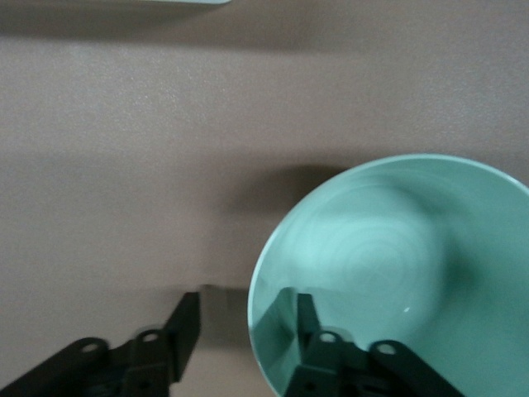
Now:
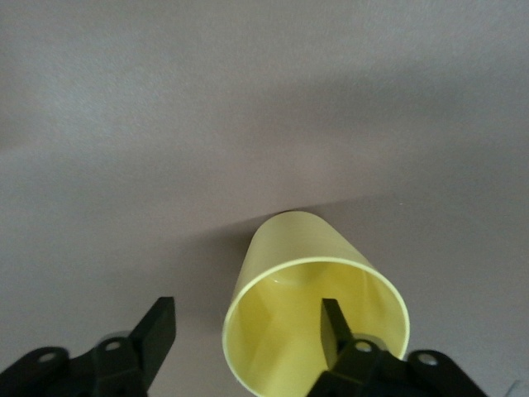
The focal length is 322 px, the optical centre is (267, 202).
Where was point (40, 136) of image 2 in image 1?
[388, 73]
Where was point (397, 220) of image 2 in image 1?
out of view
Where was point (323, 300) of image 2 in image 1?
on the gripper
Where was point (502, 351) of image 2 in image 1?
out of view
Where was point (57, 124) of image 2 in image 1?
[414, 63]
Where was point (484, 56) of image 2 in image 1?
out of view
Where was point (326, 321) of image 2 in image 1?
on the gripper
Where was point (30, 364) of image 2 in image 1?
on the gripper
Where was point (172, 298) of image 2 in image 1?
on the gripper
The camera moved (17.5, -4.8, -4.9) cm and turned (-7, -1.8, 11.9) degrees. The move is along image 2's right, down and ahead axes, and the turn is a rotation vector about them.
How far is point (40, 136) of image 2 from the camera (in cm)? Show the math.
Same point in image 1: (388, 73)
Lens distortion: small
Without the rotation = (388, 73) rotated by (7, 1.8, -11.9) degrees = (372, -3)
Disparity in x = 372 - 40 = 332 px
Pixels from centre = 372 - 267 = 105 px
Depth = (focal length × move right - pixels from centre × move ahead) / disparity = (322 × 17.5 - 105 × (-4.9)) / 332 = (5635 - (-514.5)) / 332 = 6149.5 / 332 = 18.5 cm
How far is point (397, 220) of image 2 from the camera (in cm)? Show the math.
Same point in image 1: out of view, so can't triangulate
Depth ≈ 20.5 cm
